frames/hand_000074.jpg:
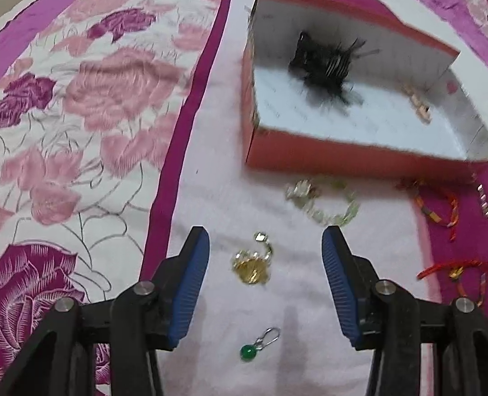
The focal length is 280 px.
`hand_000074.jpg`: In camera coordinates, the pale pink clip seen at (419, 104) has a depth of 28.0 cm.
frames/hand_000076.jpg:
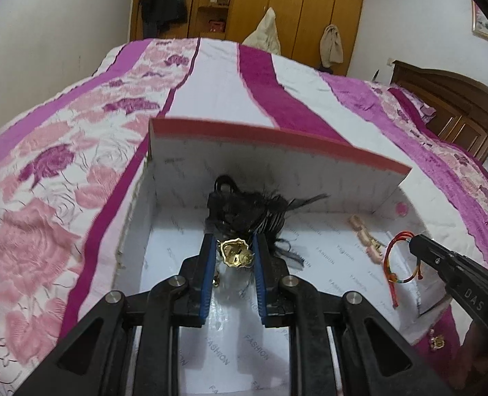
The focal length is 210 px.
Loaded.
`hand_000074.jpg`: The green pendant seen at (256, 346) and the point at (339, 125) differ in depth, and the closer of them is the green pendant seen at (256, 346).
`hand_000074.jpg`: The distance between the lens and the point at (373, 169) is 20.5 cm.
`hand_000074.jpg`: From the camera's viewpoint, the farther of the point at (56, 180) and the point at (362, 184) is the point at (362, 184).
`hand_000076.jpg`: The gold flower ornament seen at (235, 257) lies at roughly 12.8 cm from the camera.
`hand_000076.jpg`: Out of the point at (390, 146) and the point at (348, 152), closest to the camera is the point at (348, 152).
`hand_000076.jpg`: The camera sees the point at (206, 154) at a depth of 15.2 cm.
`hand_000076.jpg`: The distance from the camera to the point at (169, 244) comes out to 15.5 cm.
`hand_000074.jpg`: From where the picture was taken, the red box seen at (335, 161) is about 19.5 cm away.
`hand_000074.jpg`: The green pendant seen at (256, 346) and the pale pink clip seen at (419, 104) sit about 31.9 cm from each other.
